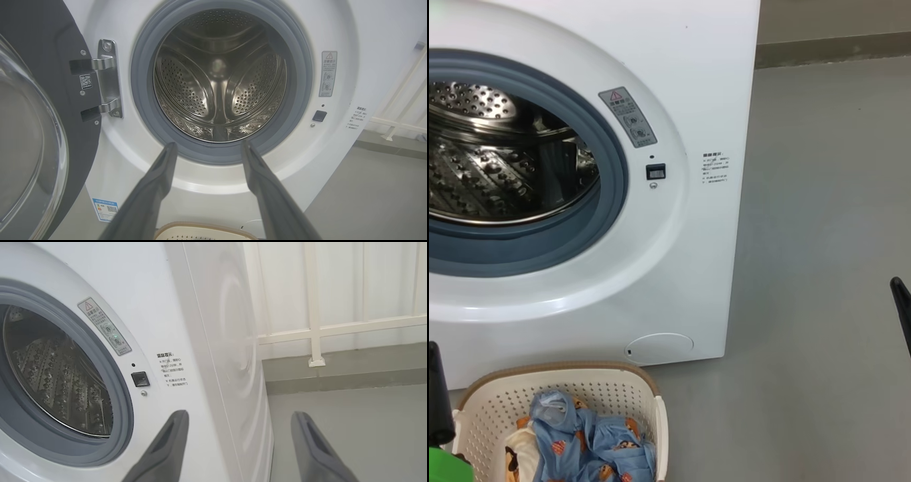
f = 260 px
farthest of the point at (264, 426) and the white railing at pixel (397, 322) ... white railing at pixel (397, 322)
the point at (365, 284) depth estimate (cm) ... 106
farther from lens, the point at (375, 353) or the point at (306, 434) ... point at (375, 353)
the point at (295, 373) depth estimate (cm) ... 116
